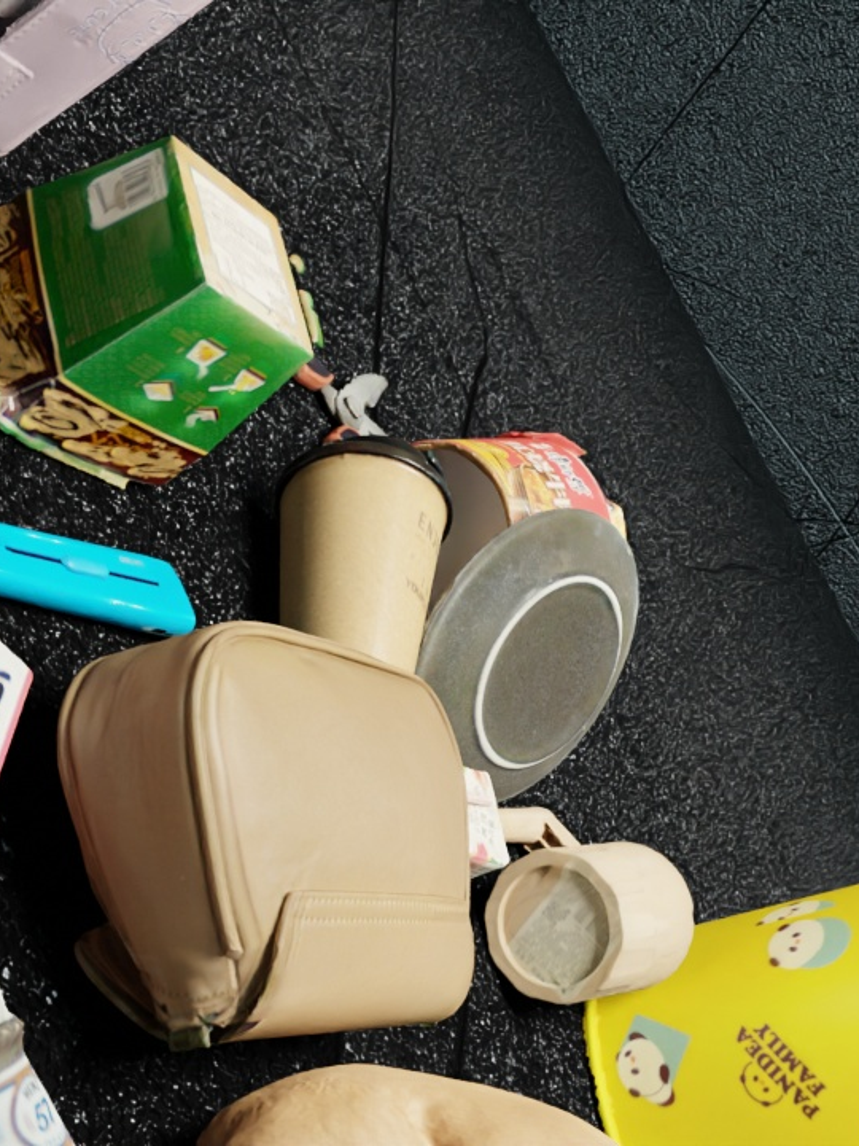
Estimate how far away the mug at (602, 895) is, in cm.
80.1
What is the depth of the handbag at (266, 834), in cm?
54.6
